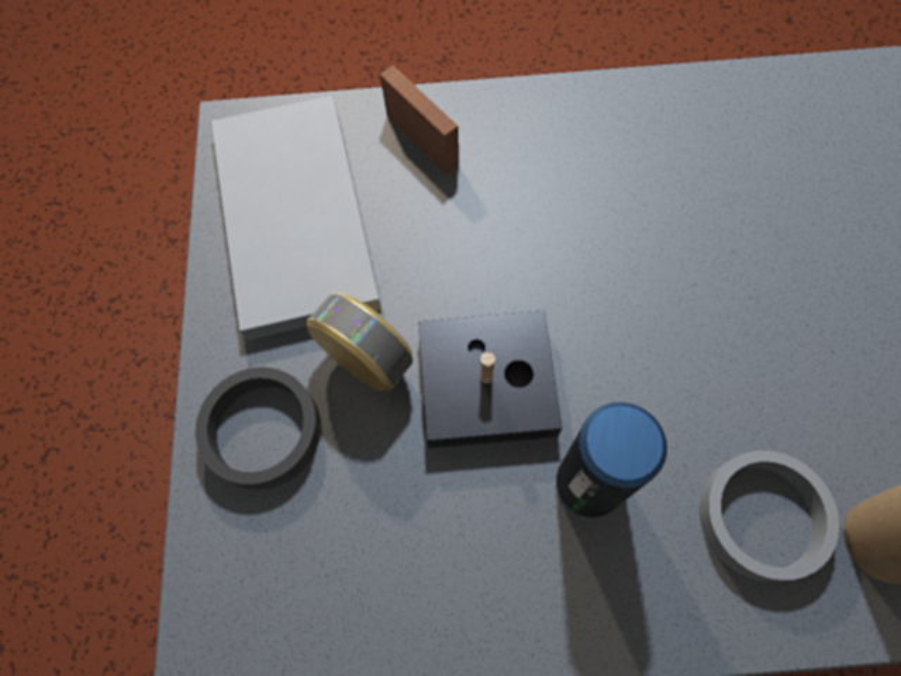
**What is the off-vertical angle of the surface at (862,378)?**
~90°

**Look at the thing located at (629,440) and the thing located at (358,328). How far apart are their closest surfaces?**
~5 inches

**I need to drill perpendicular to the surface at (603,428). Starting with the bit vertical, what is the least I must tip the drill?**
~0°

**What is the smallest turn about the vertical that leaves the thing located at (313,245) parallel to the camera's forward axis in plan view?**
~10°

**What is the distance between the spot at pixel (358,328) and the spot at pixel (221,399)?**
~5 inches

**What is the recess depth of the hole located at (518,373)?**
~1 inch

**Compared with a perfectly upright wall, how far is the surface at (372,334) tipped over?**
~65°

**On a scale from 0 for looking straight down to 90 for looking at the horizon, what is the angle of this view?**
~22°

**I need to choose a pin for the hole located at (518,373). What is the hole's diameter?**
~1 inch

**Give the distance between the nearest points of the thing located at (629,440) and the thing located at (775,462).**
~2 inches

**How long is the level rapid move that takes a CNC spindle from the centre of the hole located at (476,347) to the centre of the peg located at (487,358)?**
~1 inch

